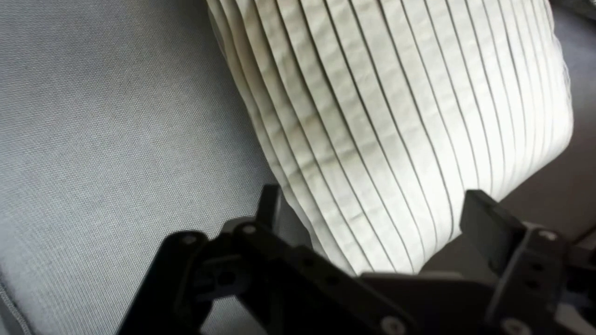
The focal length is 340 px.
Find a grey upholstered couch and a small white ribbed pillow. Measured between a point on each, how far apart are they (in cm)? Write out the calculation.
Grey upholstered couch: at (133, 164), depth ≈ 28.4 cm
Small white ribbed pillow: at (404, 92), depth ≈ 20.6 cm
Gap in the image plane ≈ 20.6 cm
Depth gap = 28.4 - 20.6 = 7.8 cm
Total distance = sqrt(gap in the image plane^2 + depth gap^2) = sqrt(20.6^2 + 7.8^2) = 22.0 cm
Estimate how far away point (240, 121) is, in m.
0.303
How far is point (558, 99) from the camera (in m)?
0.250
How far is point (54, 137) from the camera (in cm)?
27.3
